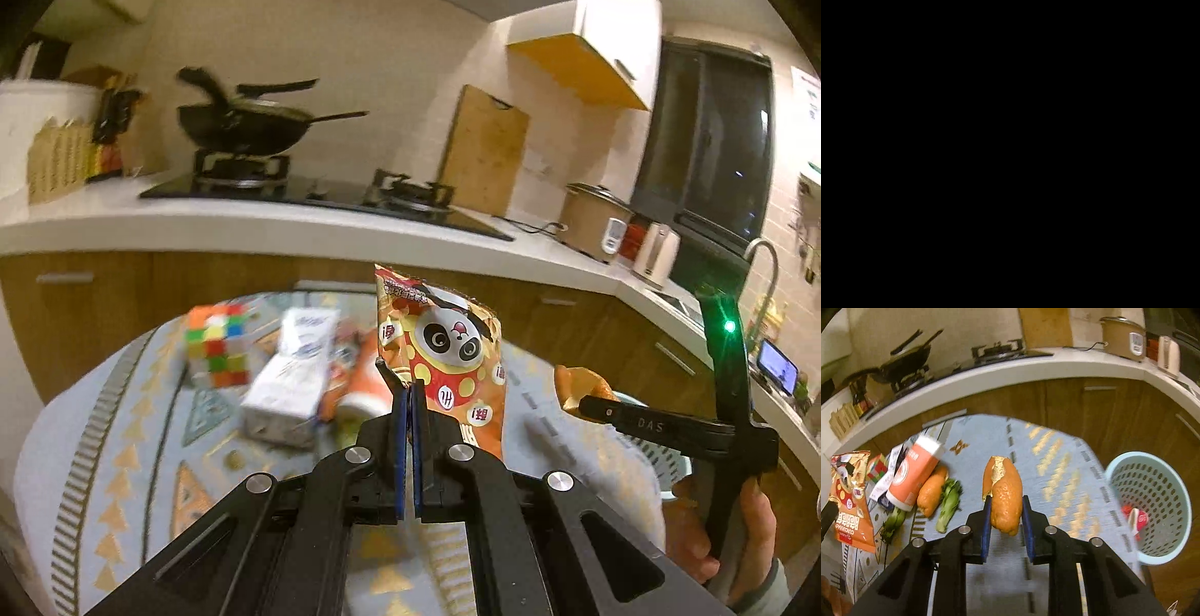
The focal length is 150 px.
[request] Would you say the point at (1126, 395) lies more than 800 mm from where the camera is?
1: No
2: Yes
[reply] 1
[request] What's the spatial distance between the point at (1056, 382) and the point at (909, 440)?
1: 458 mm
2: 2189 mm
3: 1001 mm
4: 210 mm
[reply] 1
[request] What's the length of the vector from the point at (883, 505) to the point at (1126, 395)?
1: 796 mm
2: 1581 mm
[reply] 1
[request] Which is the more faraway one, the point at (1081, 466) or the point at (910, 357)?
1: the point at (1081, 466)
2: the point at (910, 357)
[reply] 2
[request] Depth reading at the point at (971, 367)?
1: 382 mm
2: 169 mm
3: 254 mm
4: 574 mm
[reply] 1
